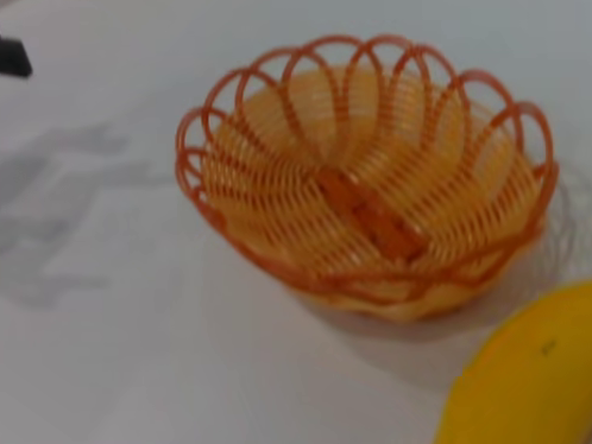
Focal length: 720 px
Ranking point (504, 302) and point (109, 165) by distance from the camera, which comes out farther?
1) point (504, 302)
2) point (109, 165)

2

How far apart are point (253, 217) and point (271, 184) in real space, point to point?

27 mm

depth from camera for point (444, 29)
1) 434 mm
2) 182 mm
3) 281 mm

1

What distance is there between point (504, 302) and point (426, 162)?
1) 26 mm
2) 47 mm
3) 152 mm
4) 84 mm

4

Point (171, 105) vs point (253, 217), which is nearer the lens?
1) point (171, 105)
2) point (253, 217)

2

Point (426, 162) is how far from the camera?
1) 866 mm
2) 538 mm
3) 335 mm

3

